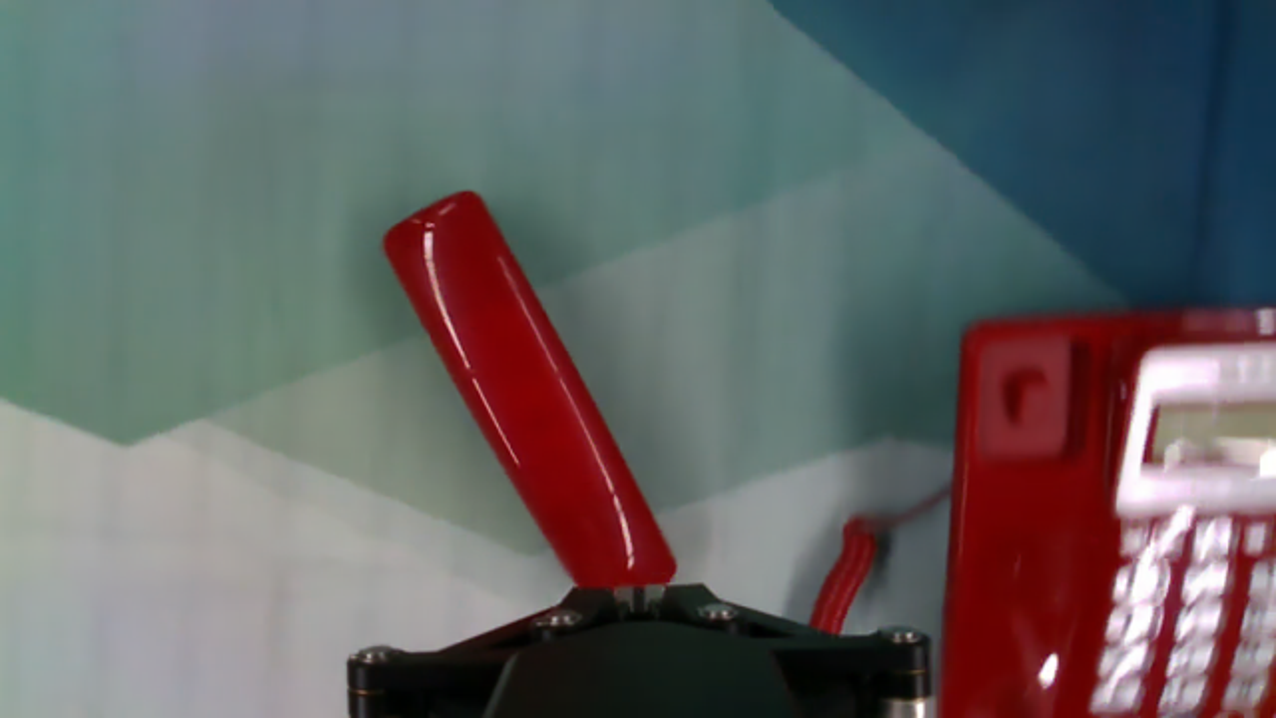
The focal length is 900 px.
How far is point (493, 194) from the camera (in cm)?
40.1
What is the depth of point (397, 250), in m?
0.38
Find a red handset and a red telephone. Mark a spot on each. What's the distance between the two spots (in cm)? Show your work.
Red handset: at (521, 385), depth ≈ 38.3 cm
Red telephone: at (1109, 611), depth ≈ 39.4 cm
Offset in the image plane ≈ 27.3 cm
Depth offset = 39.4 - 38.3 = 1.1 cm
Total distance = √(offset in the image plane² + depth offset²) = √(27.3² + 1.1²) = 27.3 cm
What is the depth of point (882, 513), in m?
0.43
